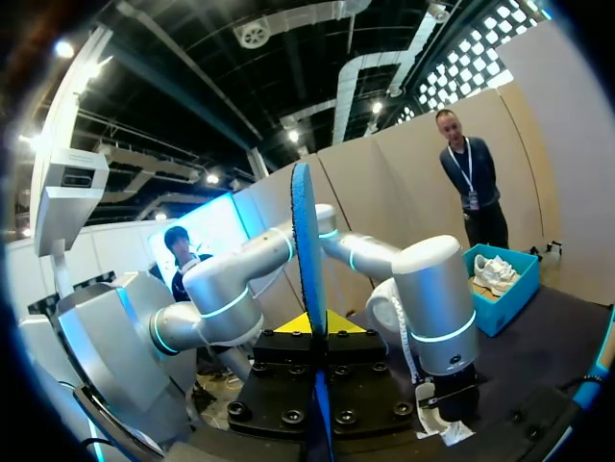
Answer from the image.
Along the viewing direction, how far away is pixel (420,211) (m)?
1.90 meters.
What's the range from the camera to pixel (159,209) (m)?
4.40 meters.
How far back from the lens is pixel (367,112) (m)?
5.15 meters.
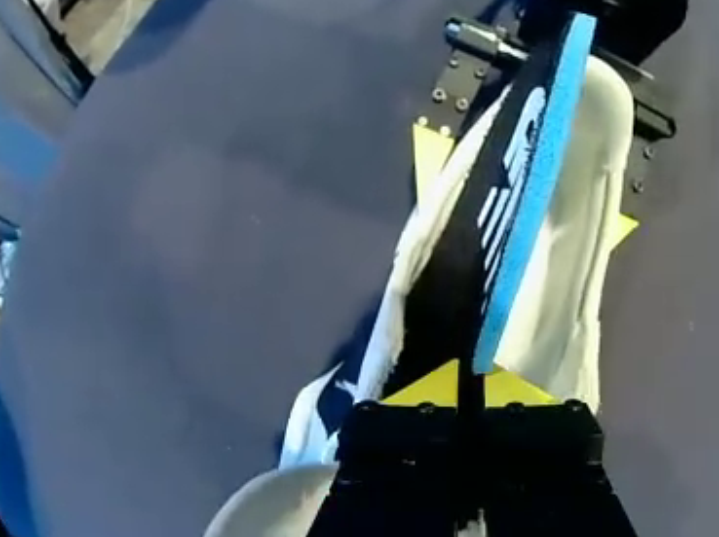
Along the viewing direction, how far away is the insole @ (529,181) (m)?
0.09 meters.
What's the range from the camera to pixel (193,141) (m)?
0.26 meters.
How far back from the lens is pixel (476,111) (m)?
0.18 meters.
